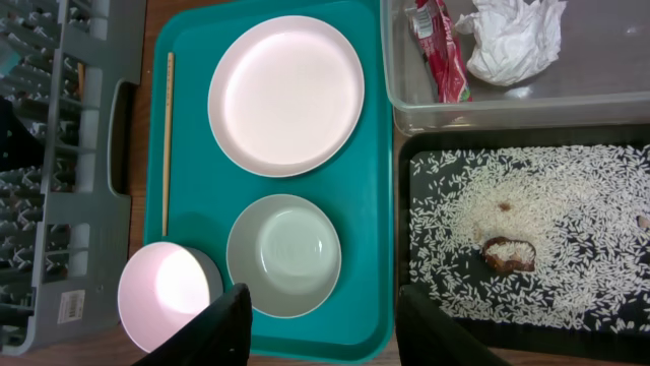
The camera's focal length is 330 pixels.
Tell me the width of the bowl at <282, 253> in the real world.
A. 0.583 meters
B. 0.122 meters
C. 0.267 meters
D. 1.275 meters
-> B.
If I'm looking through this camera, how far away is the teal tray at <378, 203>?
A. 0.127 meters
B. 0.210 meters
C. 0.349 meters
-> C.
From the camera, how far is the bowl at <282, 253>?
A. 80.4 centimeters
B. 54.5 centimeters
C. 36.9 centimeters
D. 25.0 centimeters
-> C.
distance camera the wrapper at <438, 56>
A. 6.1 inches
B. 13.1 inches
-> B.
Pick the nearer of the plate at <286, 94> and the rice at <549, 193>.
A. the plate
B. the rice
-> B.
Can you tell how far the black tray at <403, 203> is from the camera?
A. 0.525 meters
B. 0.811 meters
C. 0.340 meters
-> C.
